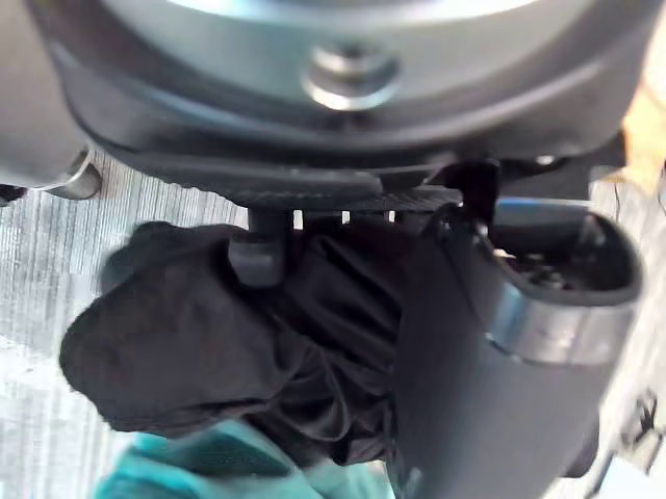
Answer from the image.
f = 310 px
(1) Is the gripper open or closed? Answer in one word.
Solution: Open
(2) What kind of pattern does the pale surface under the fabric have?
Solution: It has a streaky grey and white pattern, like wood grain.
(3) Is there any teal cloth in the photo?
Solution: Yes, there is teal cloth at the bottom of the photo.
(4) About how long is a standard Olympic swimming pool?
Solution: An Olympic swimming pool is 50 metres long.
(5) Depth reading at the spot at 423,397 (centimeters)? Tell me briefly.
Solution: The depth is 6.3 cm.
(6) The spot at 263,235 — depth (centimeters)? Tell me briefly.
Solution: Approximately 9.7 cm.
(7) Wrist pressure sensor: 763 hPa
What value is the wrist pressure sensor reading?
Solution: 763 hPa
